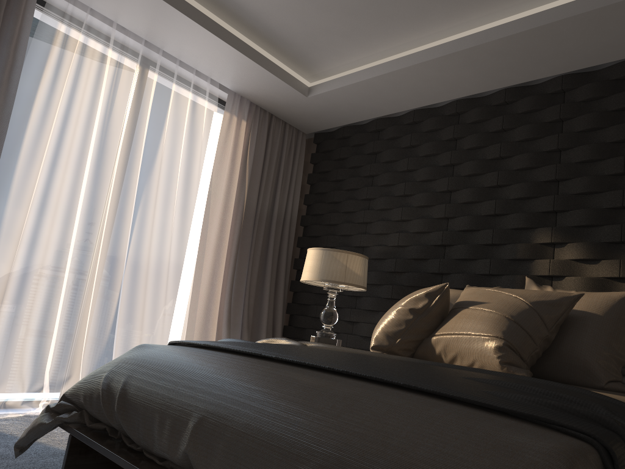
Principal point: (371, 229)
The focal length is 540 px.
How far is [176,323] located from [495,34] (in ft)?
9.78

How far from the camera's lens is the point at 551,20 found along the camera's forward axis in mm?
2928

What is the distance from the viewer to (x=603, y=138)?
318 centimetres

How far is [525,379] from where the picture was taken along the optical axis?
1.74m

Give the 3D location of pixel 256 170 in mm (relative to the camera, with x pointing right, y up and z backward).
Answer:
(-984, 498, -4576)

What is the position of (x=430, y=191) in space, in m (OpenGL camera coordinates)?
(0.44, 0.28, -3.99)

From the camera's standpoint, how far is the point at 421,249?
3872 millimetres

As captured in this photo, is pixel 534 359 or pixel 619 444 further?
pixel 534 359

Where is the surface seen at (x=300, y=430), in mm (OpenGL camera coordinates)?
(-163, -461, -1232)

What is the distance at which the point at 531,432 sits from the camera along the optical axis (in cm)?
108

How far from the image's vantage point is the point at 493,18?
3252 mm

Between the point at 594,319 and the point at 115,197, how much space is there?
3.06 metres

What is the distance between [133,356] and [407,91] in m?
2.73

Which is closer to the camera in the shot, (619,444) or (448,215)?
(619,444)

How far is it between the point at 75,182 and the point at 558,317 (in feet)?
9.55

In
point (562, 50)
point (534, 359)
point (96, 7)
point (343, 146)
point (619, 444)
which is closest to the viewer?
point (619, 444)

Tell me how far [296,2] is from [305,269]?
172cm

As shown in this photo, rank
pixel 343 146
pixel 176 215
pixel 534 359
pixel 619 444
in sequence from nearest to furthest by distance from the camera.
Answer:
pixel 619 444 → pixel 534 359 → pixel 176 215 → pixel 343 146

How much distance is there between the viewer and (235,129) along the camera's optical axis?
4.45 meters

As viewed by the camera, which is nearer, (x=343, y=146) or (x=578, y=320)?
(x=578, y=320)

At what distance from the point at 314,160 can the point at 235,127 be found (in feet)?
2.69

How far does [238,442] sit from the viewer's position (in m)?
1.32

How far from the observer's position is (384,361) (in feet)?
6.01
